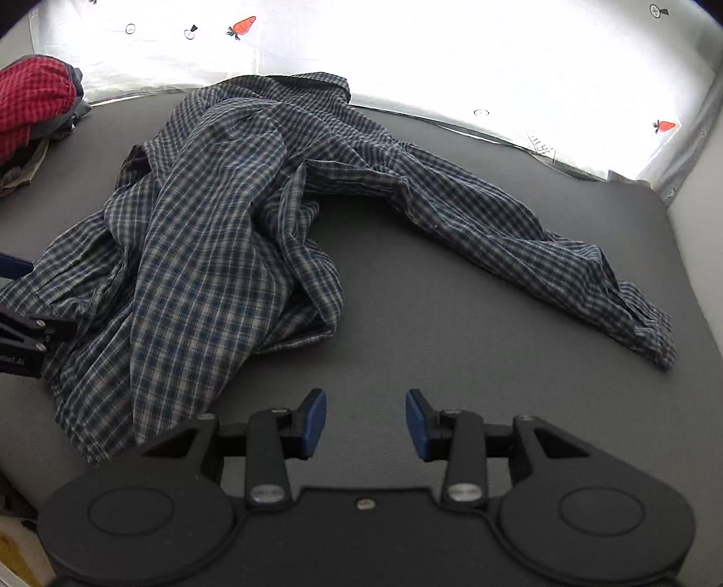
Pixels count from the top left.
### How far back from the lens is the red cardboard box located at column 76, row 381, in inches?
Not in this picture

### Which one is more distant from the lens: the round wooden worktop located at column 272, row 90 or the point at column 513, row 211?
Round wooden worktop not found

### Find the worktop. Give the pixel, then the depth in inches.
column 452, row 352, 10.7 in

